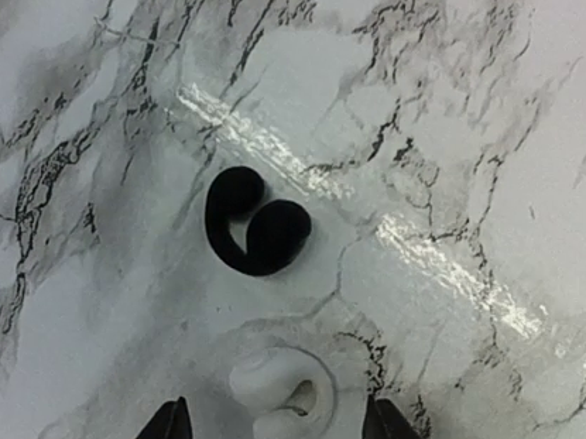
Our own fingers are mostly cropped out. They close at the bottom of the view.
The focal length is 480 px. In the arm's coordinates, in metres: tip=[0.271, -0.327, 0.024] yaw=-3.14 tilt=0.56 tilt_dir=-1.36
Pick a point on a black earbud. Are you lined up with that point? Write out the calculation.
Black earbud: at (278, 230)
Spot straight below the gripper: (286, 396)
Error right in the image: about 0.000 m
Error up in the image: about 0.042 m
Image right, in the arm's axes = (cos(yaw), sin(yaw)) = (cos(-3.14), sin(-3.14)) = (-1.000, -0.002)
Image up, in the arm's axes = (-sin(yaw), cos(yaw)) = (0.002, -1.000)
Move = error right * image right + error up * image up = 0.000 * (-1.000, -0.002) + 0.042 * (0.002, -1.000) = (0.000, -0.042) m
Target = tip + move = (0.271, -0.327) + (0.000, -0.042) = (0.271, -0.369) m
Distance to move = sqrt(0.000^2 + (-0.042)^2) = 0.042 m
Lined up (within 0.02 m)? 0.042 >= 0.02, so no
